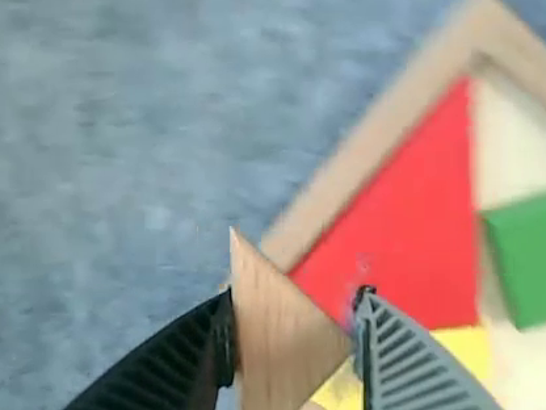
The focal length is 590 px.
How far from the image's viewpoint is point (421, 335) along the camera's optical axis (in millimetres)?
108

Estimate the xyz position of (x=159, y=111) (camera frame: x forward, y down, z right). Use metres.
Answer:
(0.160, -0.025, -0.031)

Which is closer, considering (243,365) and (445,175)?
(243,365)

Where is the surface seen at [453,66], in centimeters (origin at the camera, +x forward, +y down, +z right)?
(14.0, -3.3, 4.3)

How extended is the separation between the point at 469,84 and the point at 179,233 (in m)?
0.089

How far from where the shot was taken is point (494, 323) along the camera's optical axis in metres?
0.176

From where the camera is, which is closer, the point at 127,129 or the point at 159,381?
the point at 159,381

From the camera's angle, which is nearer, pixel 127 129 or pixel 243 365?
pixel 243 365

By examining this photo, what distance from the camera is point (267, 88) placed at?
0.510ft

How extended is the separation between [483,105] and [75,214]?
117 millimetres

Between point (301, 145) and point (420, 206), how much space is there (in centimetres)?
3.6

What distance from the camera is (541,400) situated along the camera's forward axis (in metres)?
0.184

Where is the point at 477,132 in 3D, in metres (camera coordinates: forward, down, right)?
(0.152, -0.019, 0.052)

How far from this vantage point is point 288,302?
4.64 inches

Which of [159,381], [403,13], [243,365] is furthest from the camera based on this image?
[403,13]

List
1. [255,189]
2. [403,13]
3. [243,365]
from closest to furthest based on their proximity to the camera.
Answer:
[243,365] → [403,13] → [255,189]

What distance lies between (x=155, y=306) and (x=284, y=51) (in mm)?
87

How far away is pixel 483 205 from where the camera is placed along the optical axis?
0.162 meters

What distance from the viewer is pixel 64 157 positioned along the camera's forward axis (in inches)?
6.60

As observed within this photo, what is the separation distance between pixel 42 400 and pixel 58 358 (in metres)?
0.019

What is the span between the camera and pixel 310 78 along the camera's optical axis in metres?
0.153

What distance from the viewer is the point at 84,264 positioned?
7.09 inches
